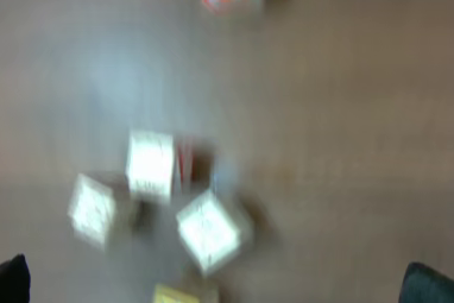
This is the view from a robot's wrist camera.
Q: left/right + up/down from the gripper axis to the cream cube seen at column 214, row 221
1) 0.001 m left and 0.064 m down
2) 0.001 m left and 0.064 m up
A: 1
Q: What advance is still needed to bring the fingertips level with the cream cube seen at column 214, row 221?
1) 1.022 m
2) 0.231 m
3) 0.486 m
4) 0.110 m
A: 4
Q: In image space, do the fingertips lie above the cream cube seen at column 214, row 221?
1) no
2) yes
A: 1
